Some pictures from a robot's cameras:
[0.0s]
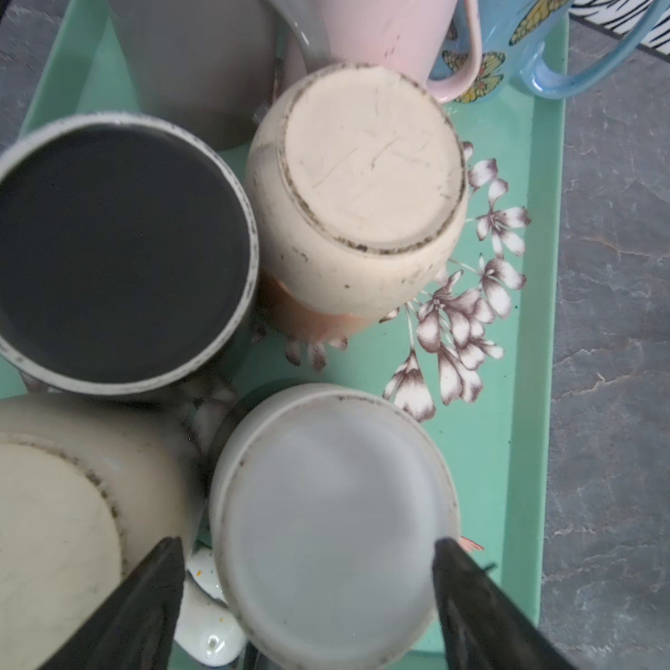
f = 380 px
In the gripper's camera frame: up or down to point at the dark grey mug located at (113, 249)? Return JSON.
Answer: {"result": "up"}
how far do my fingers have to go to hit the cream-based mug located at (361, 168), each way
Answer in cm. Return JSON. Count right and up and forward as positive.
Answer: {"right_cm": 2.0, "up_cm": 8.0, "forward_cm": 7.7}
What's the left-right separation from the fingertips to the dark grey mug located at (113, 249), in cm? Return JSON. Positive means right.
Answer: {"right_cm": -5.4}
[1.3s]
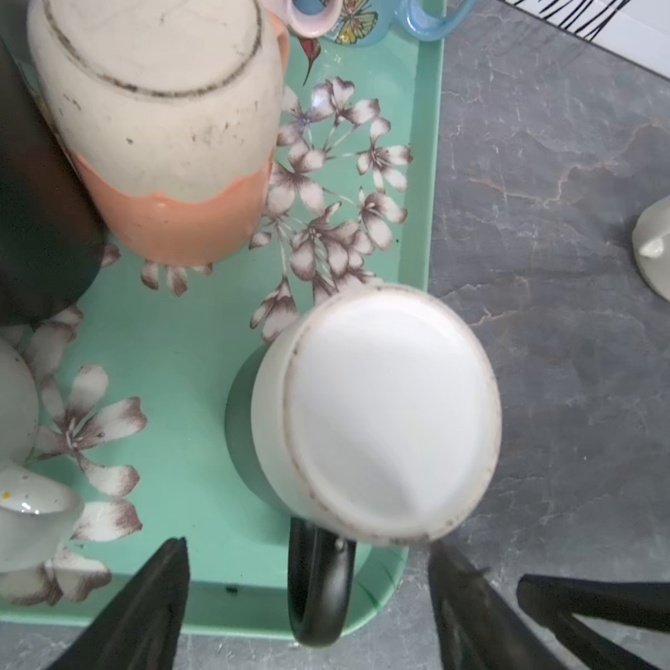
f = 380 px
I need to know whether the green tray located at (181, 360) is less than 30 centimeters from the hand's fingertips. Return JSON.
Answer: {"result": true}
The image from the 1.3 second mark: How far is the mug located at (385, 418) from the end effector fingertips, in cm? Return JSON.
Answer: {"result_cm": 3.9}
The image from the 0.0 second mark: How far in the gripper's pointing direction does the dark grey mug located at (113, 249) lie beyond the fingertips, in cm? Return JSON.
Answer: {"result_cm": 4.5}
